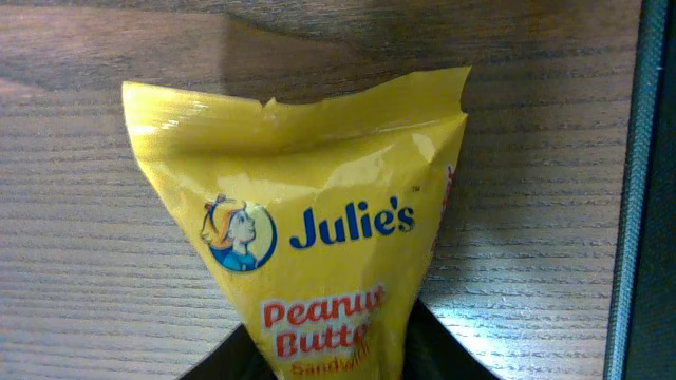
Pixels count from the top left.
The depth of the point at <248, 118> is 3.1 inches.
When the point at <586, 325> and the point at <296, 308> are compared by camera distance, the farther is the point at <586, 325>.
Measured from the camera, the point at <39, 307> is 4.3 inches away.
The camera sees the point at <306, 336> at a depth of 2.5 inches.
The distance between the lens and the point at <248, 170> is 2.8 inches.
